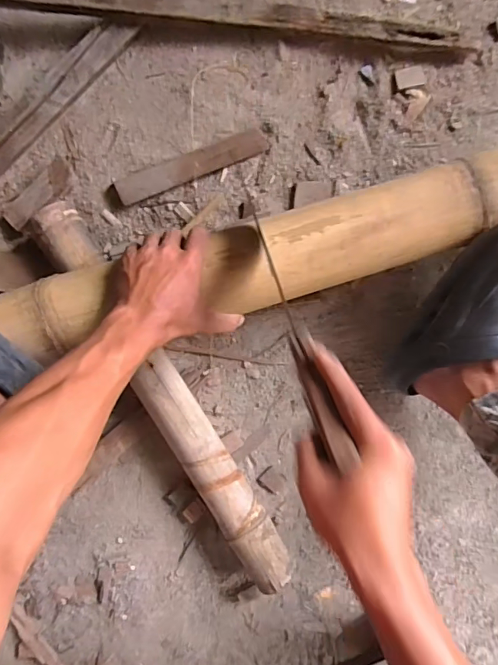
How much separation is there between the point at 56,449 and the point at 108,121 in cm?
48.8

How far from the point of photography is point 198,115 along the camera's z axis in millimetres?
624

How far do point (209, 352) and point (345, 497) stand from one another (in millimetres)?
388

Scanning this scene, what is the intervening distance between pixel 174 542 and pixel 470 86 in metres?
0.756

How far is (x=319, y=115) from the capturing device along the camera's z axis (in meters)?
0.655

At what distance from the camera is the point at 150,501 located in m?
0.642

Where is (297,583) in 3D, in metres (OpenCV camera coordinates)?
(0.069, 0.360, 0.647)

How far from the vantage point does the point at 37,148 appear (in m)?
0.626

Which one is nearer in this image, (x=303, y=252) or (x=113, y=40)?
(x=303, y=252)

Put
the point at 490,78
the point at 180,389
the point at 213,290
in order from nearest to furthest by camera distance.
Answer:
1. the point at 213,290
2. the point at 180,389
3. the point at 490,78

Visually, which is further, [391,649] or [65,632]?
[65,632]

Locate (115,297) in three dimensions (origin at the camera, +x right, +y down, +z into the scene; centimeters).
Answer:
(-13.3, -3.4, 46.2)

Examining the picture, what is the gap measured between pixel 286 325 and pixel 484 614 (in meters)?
0.503

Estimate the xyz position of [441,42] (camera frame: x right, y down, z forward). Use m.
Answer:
(0.255, -0.382, 0.631)

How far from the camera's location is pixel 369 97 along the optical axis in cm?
66.0

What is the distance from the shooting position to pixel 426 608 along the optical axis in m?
0.284

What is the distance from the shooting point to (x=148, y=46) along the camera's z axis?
62.8 centimetres

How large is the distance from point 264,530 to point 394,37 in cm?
66.7

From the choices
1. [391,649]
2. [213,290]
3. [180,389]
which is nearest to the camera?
[391,649]

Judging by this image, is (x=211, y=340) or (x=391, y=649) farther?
(x=211, y=340)

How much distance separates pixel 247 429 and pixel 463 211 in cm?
38.0

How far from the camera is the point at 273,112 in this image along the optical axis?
0.648 metres

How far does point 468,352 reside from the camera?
0.531m
